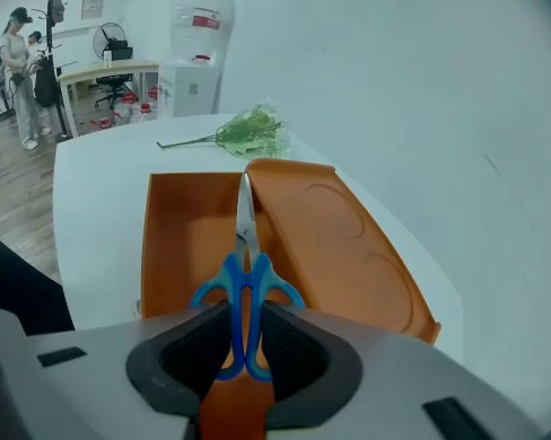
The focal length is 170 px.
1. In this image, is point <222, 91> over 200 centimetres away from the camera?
No.
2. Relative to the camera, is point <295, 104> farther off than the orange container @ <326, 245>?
Yes.
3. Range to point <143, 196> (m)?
It's 0.180 metres away.
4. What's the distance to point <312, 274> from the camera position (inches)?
5.3 inches.
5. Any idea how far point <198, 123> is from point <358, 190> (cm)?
That's roughly 44.1 centimetres.
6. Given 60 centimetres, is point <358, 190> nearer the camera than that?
Yes.
